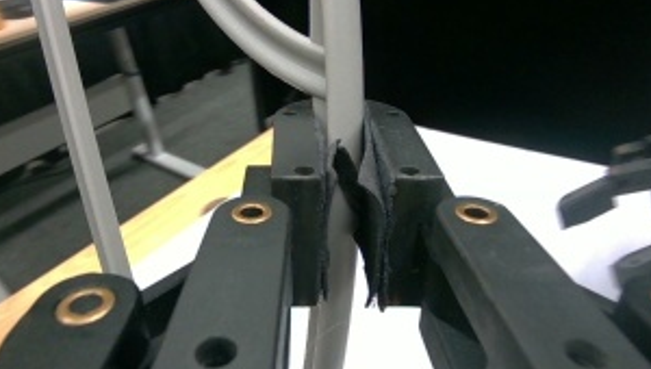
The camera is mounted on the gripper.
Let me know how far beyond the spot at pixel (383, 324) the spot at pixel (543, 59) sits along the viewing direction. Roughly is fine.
230 mm

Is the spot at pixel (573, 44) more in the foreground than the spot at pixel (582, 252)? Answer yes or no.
no

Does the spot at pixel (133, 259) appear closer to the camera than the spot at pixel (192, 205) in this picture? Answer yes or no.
yes

